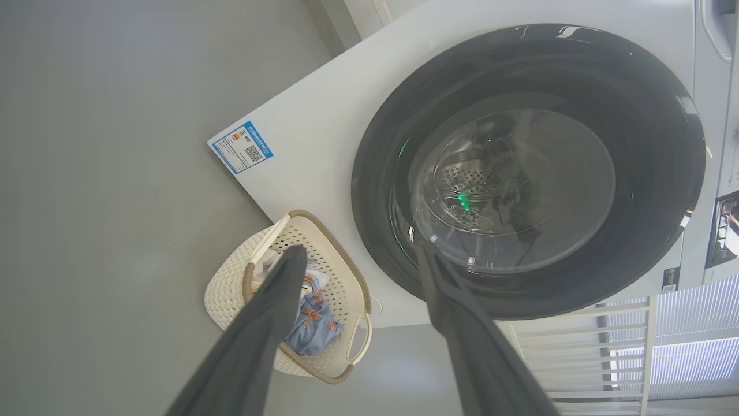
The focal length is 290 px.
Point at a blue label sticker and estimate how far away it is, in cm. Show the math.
Location: (242, 148)
Edges: (231, 132), (252, 165)
Span in the image = sqrt((252 - 231)**2 + (165 - 132)**2) = 39 px
Actual span ~ 6.3 cm
Depth = focal length * actual span / span in the image = 290 * 6.3 / 39 = 46.8 cm
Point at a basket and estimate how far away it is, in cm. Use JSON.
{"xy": [298, 229], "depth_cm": 52.8}
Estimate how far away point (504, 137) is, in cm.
41.3
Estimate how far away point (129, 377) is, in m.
0.33
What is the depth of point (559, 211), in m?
0.45
